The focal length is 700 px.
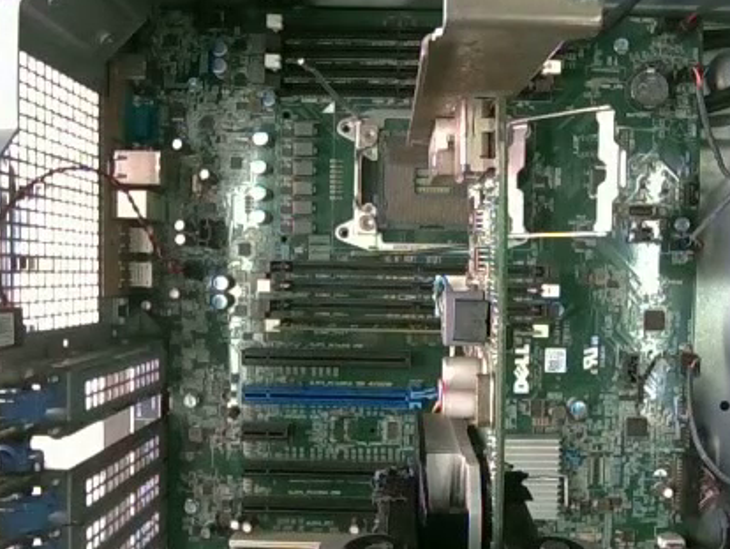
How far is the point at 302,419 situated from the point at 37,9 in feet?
0.742

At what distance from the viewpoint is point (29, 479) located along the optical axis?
27.7cm

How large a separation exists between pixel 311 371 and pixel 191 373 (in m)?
0.066

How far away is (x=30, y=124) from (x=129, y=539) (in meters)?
0.193

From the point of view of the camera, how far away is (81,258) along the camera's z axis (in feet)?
1.088

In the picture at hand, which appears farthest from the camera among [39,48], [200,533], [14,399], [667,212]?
[200,533]

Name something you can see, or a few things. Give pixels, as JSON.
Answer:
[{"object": "gpu", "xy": [491, 306]}]

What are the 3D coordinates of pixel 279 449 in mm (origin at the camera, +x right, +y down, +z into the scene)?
(-46, 95, 379)

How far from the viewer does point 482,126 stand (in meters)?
0.133

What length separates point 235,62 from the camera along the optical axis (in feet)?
1.246

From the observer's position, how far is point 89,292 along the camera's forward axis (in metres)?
0.338

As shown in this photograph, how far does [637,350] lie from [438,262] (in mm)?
118

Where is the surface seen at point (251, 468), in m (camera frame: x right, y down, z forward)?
(-0.061, 0.105, 0.375)

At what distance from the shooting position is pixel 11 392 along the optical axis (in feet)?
0.870

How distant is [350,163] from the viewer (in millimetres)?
375

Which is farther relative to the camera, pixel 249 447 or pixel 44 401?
pixel 249 447

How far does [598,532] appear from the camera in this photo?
365 mm

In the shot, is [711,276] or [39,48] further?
[711,276]
